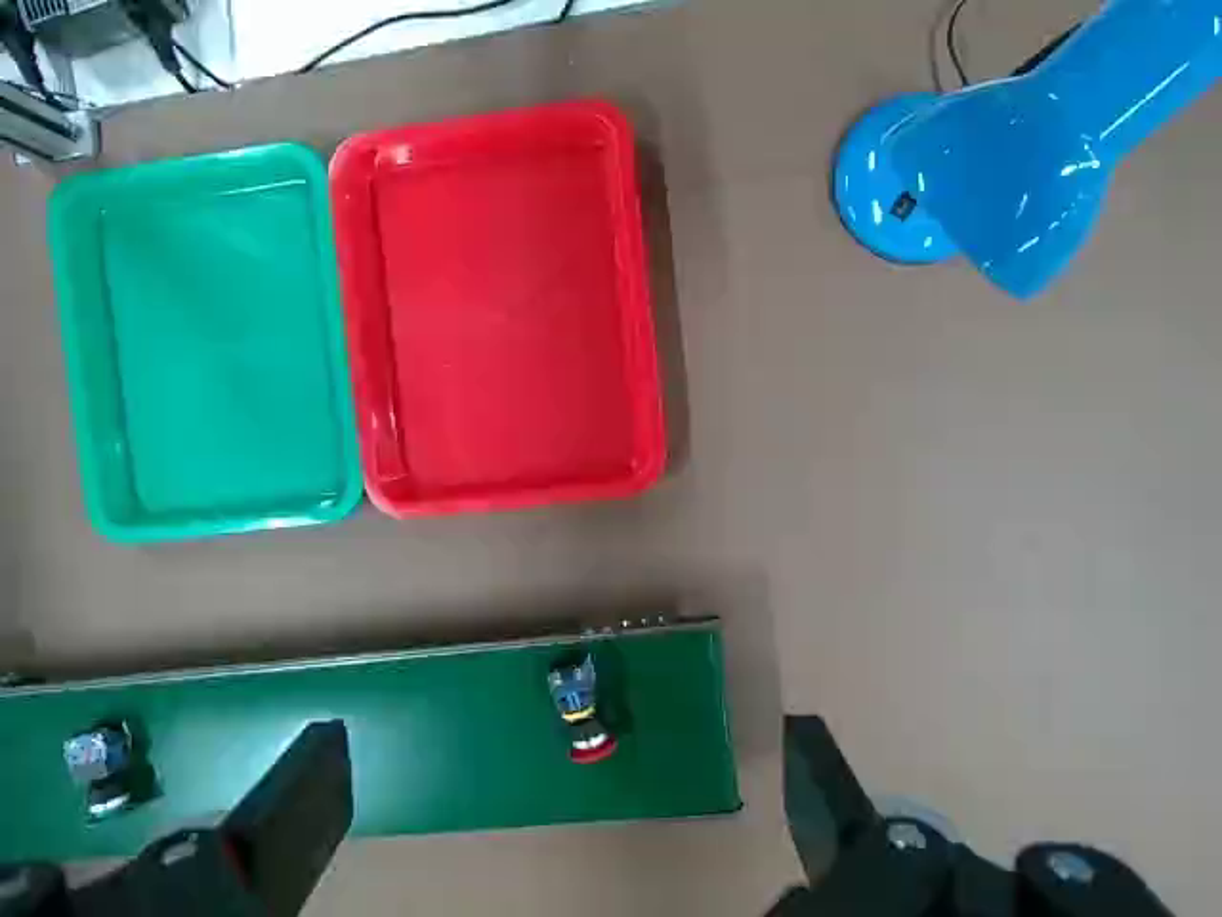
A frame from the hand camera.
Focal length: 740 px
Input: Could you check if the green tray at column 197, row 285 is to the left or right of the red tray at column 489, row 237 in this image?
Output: Left
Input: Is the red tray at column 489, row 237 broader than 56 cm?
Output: Nope
